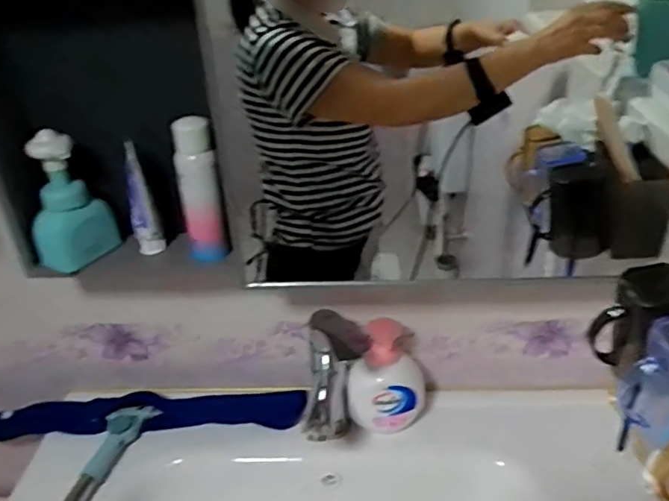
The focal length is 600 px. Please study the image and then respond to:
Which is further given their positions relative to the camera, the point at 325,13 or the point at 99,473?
the point at 325,13

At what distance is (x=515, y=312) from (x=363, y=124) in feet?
1.637

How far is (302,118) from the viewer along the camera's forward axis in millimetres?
1022

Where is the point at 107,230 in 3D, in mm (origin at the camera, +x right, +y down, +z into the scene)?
(-262, -23, 696)

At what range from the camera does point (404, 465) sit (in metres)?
0.805

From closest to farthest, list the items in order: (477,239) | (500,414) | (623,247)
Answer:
(623,247), (500,414), (477,239)

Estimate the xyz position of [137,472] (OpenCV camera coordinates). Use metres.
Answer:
(-0.260, 0.294, 0.799)

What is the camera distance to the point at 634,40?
2.708 ft

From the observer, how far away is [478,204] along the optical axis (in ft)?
6.361

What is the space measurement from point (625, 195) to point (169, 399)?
656 mm

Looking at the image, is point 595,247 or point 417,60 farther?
point 417,60

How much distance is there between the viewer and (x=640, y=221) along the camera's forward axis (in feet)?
2.262

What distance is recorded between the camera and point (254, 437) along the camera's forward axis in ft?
2.739

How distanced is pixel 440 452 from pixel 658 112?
533mm

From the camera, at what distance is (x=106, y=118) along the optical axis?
71.0 centimetres

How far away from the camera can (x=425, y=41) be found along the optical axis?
1.266m

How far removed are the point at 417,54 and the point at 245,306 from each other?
75.1cm

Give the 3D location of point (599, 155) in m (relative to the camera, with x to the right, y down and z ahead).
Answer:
(0.335, -0.120, 0.743)

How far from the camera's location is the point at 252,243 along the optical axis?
1.304 metres

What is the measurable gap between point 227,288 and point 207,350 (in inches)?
4.90

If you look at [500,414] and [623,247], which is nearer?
[623,247]

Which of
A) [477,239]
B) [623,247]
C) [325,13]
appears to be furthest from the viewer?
[477,239]

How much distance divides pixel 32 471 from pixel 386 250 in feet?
5.709
